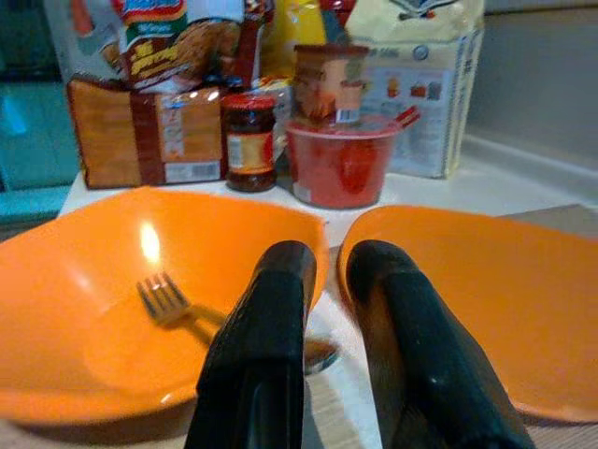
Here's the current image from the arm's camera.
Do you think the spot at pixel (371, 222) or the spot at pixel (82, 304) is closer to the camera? spot at pixel (82, 304)
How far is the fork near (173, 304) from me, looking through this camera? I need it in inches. 10
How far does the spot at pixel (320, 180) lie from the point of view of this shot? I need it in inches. 16
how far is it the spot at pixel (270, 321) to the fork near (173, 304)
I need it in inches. 8
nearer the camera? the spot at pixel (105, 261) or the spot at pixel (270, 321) spot at pixel (270, 321)
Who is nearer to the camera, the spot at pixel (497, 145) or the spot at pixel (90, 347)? spot at pixel (90, 347)
